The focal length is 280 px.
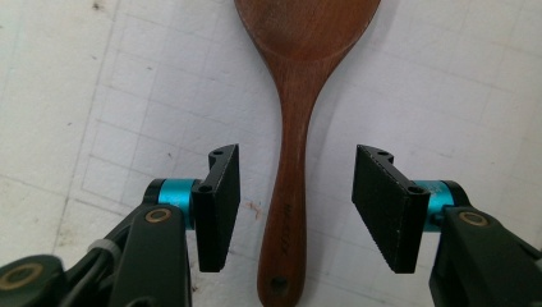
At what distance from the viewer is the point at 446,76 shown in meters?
0.14

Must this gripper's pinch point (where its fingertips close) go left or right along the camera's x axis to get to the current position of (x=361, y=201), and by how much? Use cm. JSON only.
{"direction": "right", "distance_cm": 2.3}

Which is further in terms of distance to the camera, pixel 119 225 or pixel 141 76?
pixel 141 76

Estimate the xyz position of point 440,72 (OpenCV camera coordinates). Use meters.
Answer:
(0.085, -0.041, 0.138)

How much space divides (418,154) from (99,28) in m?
0.18

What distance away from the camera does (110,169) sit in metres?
0.15

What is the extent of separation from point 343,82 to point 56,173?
6.42 inches

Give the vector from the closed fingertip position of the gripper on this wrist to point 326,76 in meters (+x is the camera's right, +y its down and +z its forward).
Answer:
(0.014, -0.040, 0.003)

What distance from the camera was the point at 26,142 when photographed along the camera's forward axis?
0.502 feet

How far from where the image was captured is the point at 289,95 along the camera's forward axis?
0.384ft

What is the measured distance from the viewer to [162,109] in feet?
0.48

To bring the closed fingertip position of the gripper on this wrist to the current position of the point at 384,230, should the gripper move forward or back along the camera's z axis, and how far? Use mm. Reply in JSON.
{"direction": "back", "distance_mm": 32}

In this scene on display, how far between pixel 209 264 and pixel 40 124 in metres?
0.14

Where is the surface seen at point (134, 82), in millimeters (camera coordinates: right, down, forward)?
(-73, -38, 148)

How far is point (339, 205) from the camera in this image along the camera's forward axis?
145 mm

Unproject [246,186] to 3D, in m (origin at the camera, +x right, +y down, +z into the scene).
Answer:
(-0.013, 0.017, 0.147)

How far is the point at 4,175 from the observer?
0.15 metres

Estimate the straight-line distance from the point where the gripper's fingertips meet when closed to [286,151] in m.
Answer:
0.01

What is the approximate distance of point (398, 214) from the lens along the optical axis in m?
0.07

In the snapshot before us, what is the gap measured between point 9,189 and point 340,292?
0.630 feet

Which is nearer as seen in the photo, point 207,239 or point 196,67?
point 207,239

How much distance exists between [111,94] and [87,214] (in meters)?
0.07

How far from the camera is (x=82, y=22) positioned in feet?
0.48

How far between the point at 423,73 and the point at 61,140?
195 mm
